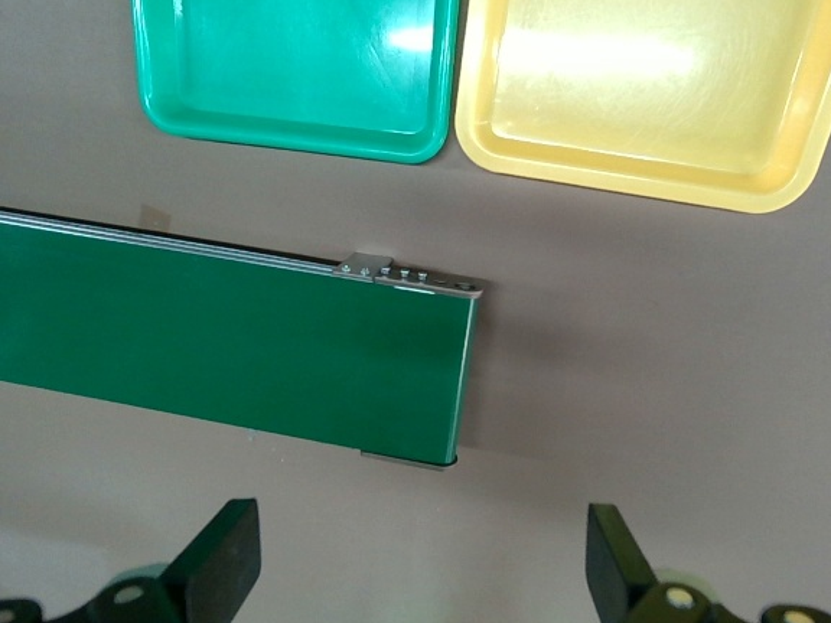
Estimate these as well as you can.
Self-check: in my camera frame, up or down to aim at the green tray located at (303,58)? up
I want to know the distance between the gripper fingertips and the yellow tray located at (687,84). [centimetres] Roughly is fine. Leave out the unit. 38
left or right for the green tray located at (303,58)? left
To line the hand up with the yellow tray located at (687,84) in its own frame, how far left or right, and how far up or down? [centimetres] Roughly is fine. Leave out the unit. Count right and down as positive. [18, -20]
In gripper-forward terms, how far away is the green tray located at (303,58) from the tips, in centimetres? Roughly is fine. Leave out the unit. 31
